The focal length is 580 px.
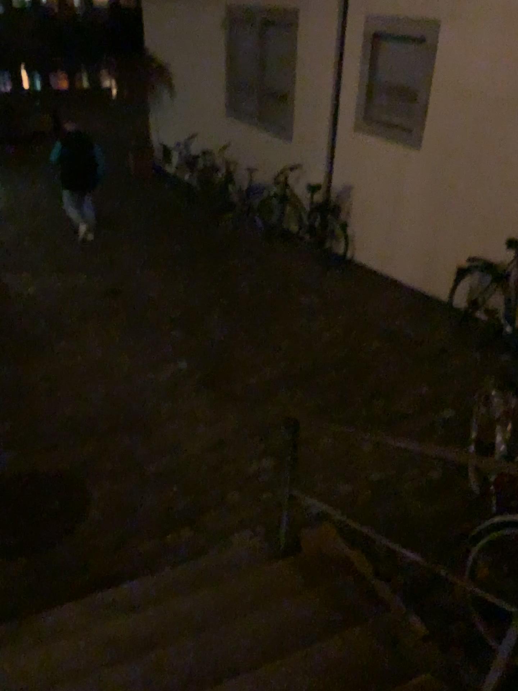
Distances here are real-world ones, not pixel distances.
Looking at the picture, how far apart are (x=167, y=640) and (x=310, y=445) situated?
1868 millimetres

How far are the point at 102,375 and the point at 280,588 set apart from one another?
270cm

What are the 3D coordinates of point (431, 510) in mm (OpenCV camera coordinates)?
(1016, 1007, 3391)

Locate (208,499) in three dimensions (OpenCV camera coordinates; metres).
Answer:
(-0.31, 0.99, 3.55)

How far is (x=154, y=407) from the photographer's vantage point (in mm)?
4398

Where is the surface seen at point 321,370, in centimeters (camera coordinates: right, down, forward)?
(53, 27, 484)

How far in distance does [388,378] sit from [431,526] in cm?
158

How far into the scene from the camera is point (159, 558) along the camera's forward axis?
122 inches

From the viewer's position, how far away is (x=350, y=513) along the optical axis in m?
3.44

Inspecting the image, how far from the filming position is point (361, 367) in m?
4.87

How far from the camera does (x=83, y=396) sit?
14.8ft

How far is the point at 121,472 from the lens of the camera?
12.3 feet

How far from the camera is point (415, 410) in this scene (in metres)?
4.27

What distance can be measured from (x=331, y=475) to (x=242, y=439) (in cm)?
69

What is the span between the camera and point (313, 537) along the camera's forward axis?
2.95 meters

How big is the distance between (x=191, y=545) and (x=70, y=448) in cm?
126

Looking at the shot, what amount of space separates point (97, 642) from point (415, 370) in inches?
128

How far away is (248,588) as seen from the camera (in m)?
2.64
